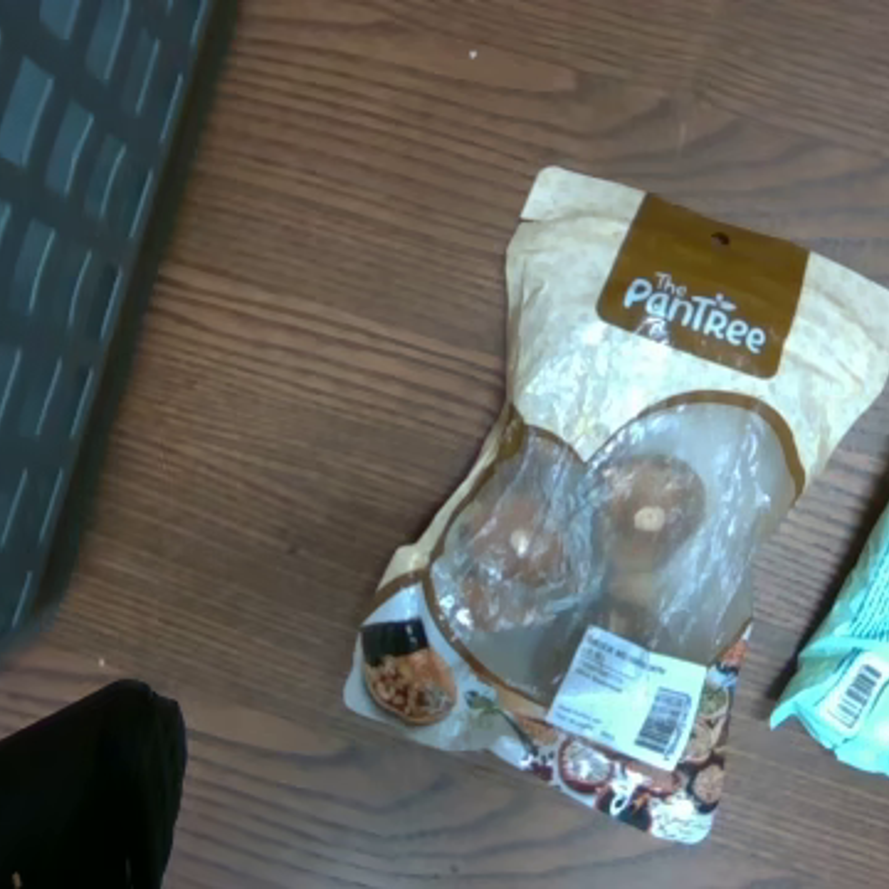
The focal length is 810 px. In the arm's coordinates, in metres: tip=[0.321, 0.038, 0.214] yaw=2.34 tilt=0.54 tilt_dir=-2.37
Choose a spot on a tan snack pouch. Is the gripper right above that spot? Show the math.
Tan snack pouch: pixel (556, 628)
Where the gripper would land: (553, 586)
Gap right in the picture ≈ 0.001 m
Gap up in the picture ≈ -0.015 m
Picture right, in the arm's axes = (cos(yaw), sin(yaw)) = (cos(2.34), sin(2.34)) = (-0.696, 0.718)
Picture up, in the arm's axes = (-sin(yaw), cos(yaw)) = (-0.718, -0.696)
Move = gap right × picture right + gap up × picture up = 0.001 × (-0.696, 0.718) + (-0.015) × (-0.718, -0.696) = (0.010, 0.011) m
New position = tip + move = (0.321, 0.038) + (0.010, 0.011) = (0.331, 0.049) m
Length of the move = √(0.010² + 0.011²) = 0.015 m
Lined up (within 0.02 m)? 0.015 < 0.02, so yes
